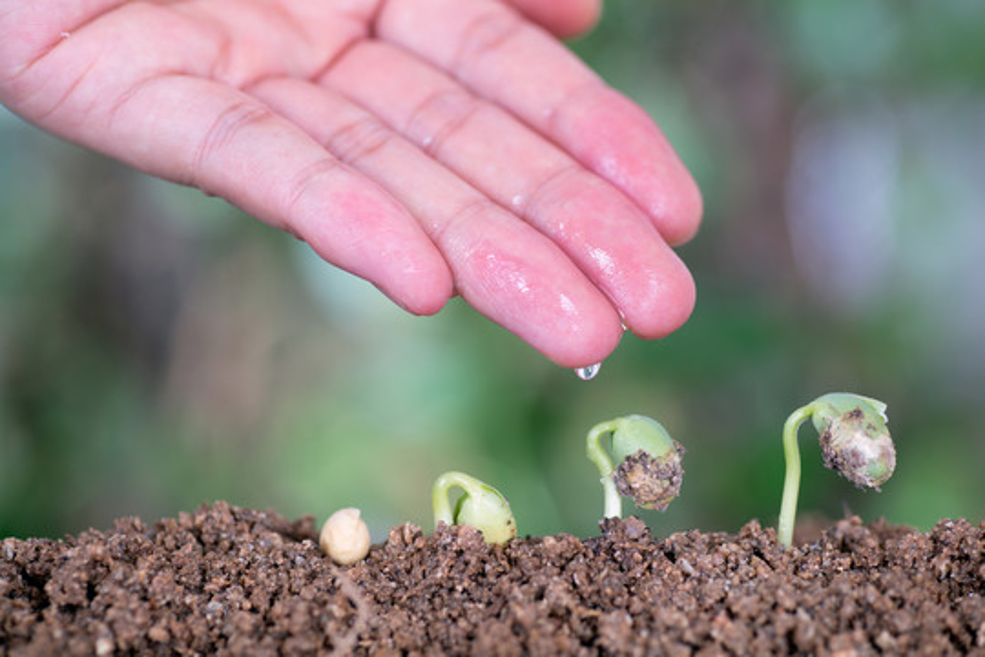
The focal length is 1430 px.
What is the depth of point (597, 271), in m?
0.269
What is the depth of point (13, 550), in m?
0.237
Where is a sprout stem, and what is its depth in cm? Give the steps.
Pixel: (790, 475)
Endpoints: (785, 546), (798, 409)
Size in the image = sqrt((798 - 785)**2 + (546 - 409)**2) = 138 px
Physical size ~ 2.4 cm
Distance = focal length * physical size / size in the image = 1430 * 2.4 / 138 = 24.9 cm
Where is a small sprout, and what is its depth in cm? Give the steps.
Pixel: (838, 448)
Endpoints: (777, 537), (881, 402)
Size in the image = sqrt((881 - 777)**2 + (537 - 402)**2) = 170 px
Physical size ~ 2.8 cm
Distance = focal length * physical size / size in the image = 1430 * 2.8 / 170 = 23.6 cm
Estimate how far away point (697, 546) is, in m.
0.239
